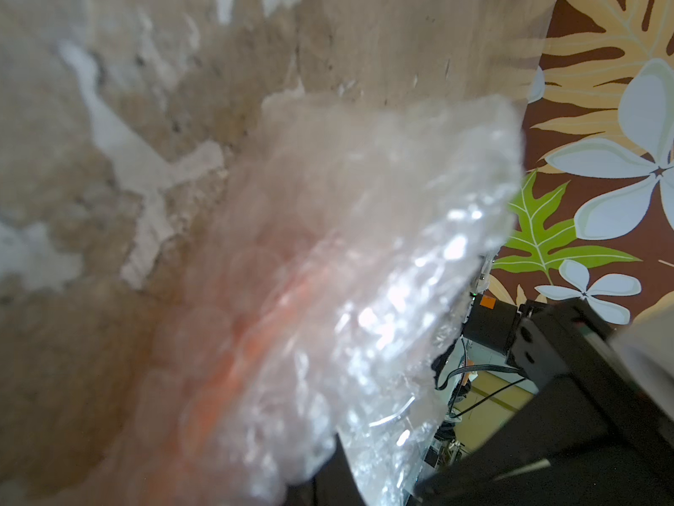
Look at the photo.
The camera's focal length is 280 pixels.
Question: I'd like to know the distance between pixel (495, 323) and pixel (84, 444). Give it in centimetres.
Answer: 43.1 cm.

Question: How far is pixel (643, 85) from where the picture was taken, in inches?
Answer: 18.2 in.

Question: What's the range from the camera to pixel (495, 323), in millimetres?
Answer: 393 mm.

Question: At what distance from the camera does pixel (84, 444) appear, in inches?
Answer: 1.8 in.

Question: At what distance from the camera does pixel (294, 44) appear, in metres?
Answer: 0.059 m.

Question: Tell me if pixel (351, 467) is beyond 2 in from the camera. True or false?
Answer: True.

